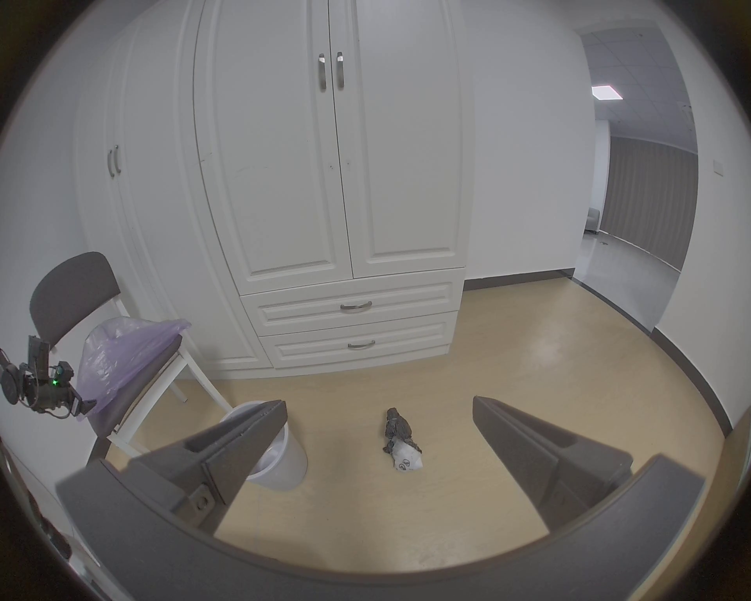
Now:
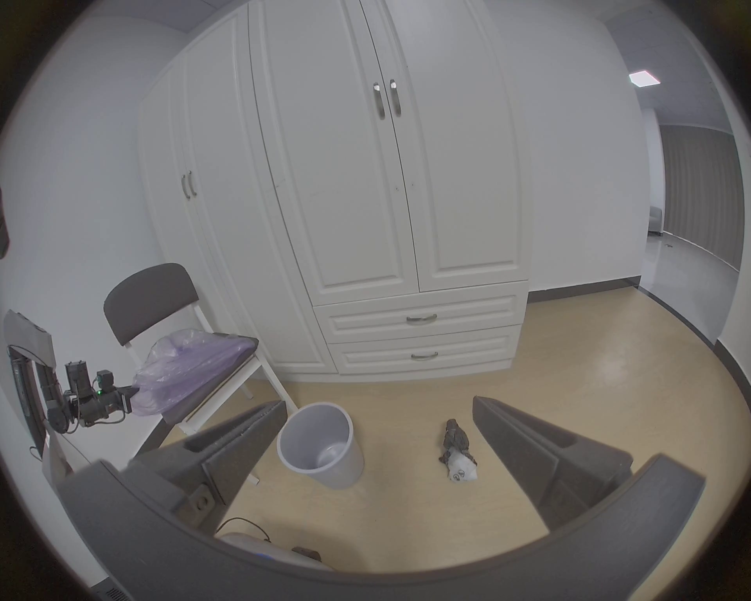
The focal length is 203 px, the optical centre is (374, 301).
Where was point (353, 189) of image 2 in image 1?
[284, 166]
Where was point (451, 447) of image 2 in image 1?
[393, 436]
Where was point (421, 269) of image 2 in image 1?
[355, 254]
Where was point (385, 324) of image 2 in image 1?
[318, 313]
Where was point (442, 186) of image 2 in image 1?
[380, 168]
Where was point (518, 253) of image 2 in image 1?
[454, 241]
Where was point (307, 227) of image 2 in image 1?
[232, 207]
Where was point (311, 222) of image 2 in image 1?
[237, 201]
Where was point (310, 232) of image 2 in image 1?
[235, 212]
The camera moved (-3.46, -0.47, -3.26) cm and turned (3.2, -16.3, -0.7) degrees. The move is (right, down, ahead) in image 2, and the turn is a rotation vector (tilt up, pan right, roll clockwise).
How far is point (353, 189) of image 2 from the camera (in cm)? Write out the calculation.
Same point in image 1: (284, 166)
Lens distortion: too large to triangulate
Depth by eye ≈ 54.8 cm
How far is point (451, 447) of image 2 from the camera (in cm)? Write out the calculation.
Same point in image 1: (393, 436)
Lens distortion: too large to triangulate
Depth by eye ≈ 53.4 cm
